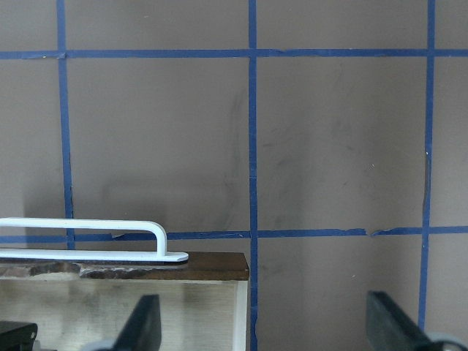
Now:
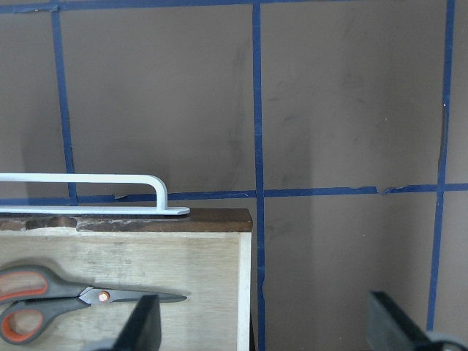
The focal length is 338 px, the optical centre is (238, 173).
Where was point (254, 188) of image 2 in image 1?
[248, 229]
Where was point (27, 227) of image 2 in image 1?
[31, 274]
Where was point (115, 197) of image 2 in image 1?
[113, 235]
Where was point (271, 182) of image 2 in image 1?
[265, 223]
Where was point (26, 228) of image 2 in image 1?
[30, 275]
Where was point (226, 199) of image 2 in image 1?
[221, 239]
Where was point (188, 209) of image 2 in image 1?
[187, 255]
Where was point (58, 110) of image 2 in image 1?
[61, 151]
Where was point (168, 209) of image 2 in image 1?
[168, 255]
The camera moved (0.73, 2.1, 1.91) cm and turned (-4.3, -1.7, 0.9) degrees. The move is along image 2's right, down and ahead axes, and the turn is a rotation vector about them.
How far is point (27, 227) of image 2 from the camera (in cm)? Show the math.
In image 1: (31, 274)
Lens distortion: small
With the camera's turn undone = (31, 274) rotated by (4.3, 1.7, -0.9) degrees = (50, 248)
Parallax in x = 50 − 27 = 23 px
Pixels from centre = 50 − 238 = -188 px
Depth = (focal length × move right − pixels from centre × move ahead) / parallax = (338 × 0.73 − (-188) × 1.91) / 23 = (246.74 − (-359.08)) / 23 = 605.82 / 23 = 26.3 cm
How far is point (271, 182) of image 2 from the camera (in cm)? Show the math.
In image 1: (265, 223)
Lens distortion: small
With the camera's turn undone = (265, 223) rotated by (4.3, 1.7, -0.9) degrees = (275, 197)
Parallax in y = 197 − 182 = 15 px
Pixels from centre = 197 − 173 = 24 px
Depth = (focal length × move down − pixels from centre × move ahead) / parallax = (338 × 2.1 − 24 × 1.91) / 15 = (709.8 − 45.84) / 15 = 663.96 / 15 = 44.3 cm
